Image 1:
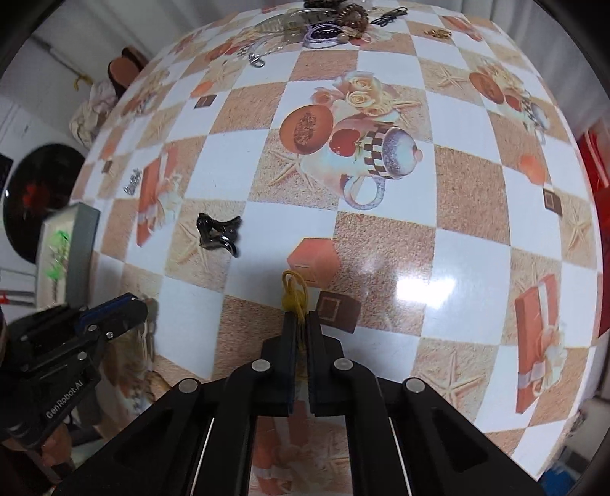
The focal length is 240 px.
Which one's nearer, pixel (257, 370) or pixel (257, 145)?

pixel (257, 370)

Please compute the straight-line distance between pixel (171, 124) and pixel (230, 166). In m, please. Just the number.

0.13

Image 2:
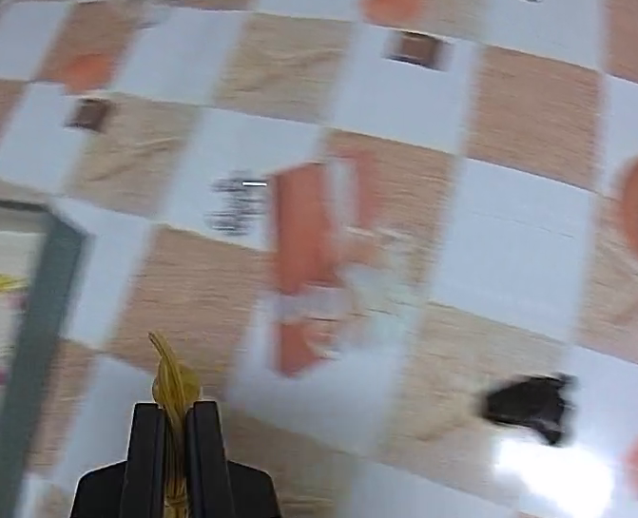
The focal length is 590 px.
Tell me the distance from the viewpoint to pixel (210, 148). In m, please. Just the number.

0.28

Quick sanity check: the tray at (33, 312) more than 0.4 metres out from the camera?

no

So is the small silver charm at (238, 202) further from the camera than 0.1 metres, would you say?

yes

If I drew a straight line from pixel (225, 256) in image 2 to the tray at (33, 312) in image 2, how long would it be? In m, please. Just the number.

0.09

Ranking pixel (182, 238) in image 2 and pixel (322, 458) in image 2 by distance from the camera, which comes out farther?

pixel (182, 238) in image 2

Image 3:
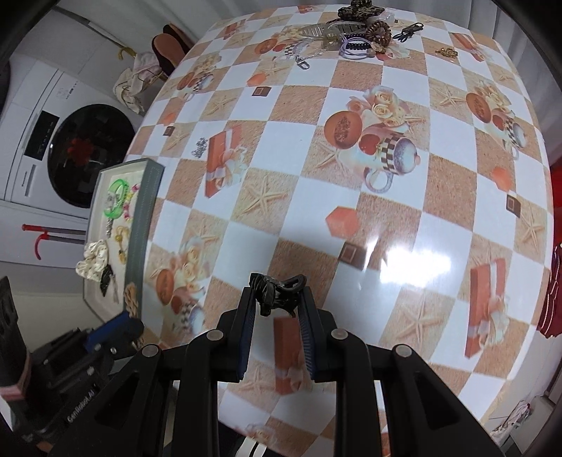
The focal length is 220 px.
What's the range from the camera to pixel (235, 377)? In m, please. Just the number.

0.06

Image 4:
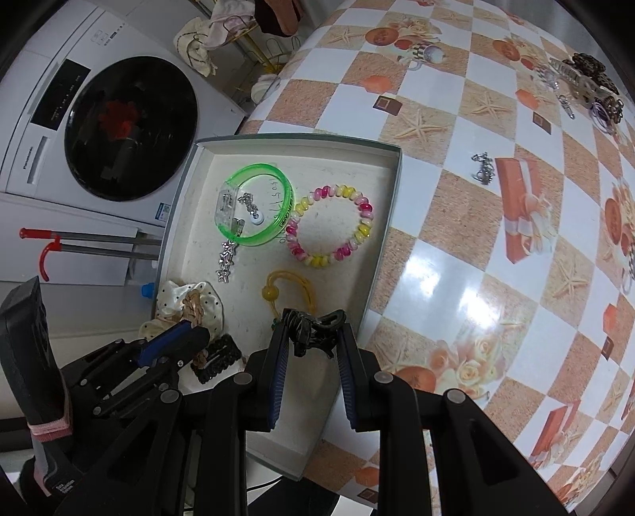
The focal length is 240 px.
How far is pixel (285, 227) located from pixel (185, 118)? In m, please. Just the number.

0.81

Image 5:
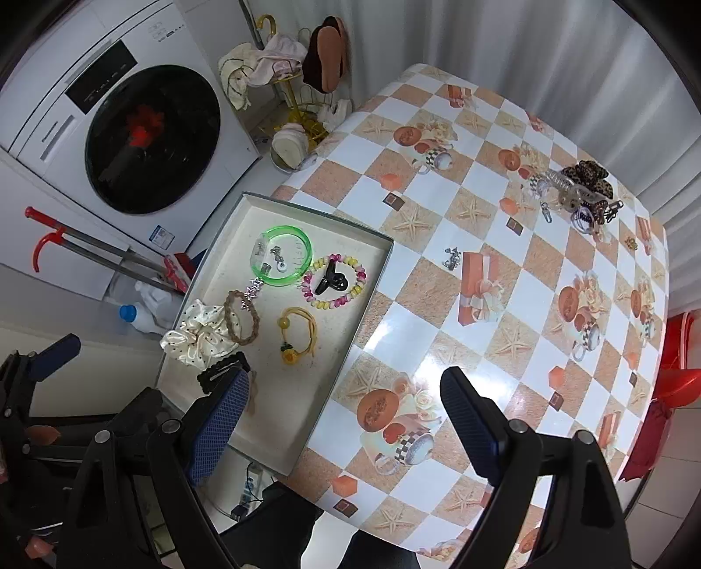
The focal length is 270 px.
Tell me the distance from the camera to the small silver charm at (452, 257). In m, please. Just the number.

0.32

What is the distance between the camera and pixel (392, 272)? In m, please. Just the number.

0.32

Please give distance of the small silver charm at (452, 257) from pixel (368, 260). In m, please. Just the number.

0.11

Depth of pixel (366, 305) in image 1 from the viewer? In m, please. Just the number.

0.13

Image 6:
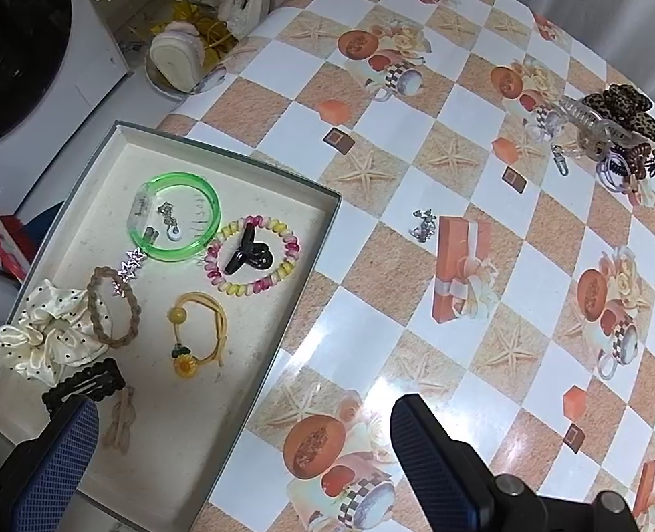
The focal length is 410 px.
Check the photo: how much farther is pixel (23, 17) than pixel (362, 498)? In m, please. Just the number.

0.28

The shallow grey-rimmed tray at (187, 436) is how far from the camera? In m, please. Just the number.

0.28

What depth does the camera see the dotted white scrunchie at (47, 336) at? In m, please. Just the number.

0.27

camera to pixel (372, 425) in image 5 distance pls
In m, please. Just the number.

0.28

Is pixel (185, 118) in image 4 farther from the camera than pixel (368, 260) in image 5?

yes

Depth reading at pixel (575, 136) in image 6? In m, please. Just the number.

0.41

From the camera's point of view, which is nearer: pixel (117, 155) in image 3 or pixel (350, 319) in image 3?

pixel (350, 319) in image 3

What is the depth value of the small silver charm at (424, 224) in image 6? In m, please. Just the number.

0.35

